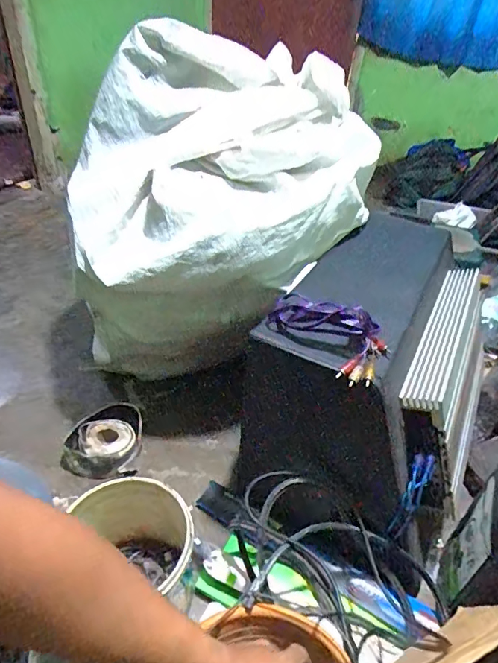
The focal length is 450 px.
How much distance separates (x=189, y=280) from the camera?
0.706m

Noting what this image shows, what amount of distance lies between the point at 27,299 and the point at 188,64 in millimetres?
827

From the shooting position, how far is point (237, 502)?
814 millimetres

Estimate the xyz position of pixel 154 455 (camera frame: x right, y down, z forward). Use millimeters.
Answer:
(-187, 246, 888)

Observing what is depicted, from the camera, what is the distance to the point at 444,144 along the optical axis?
1.946 m

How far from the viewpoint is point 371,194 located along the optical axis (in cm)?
210.5

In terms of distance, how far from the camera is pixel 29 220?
1473mm

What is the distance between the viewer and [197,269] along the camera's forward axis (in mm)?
690

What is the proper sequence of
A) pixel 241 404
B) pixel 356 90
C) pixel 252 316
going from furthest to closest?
pixel 356 90, pixel 241 404, pixel 252 316

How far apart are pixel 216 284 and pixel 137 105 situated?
368 mm

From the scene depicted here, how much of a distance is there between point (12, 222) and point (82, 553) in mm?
1422

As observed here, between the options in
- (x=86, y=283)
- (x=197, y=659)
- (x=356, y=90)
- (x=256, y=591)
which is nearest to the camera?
(x=197, y=659)

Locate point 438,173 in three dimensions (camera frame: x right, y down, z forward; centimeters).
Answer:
(81.5, -67.7, 192.5)

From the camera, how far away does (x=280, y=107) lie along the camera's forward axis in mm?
803

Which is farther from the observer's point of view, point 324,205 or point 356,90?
point 356,90

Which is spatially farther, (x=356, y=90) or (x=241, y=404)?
(x=356, y=90)

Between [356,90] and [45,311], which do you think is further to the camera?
[356,90]

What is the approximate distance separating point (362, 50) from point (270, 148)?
1916mm

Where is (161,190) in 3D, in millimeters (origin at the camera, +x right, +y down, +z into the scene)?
(-141, -227, 721)

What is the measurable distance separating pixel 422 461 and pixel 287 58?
0.738 meters

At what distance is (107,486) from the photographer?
0.645 m

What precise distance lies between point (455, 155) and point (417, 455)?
1.693 meters

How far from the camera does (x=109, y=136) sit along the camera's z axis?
80.9 centimetres
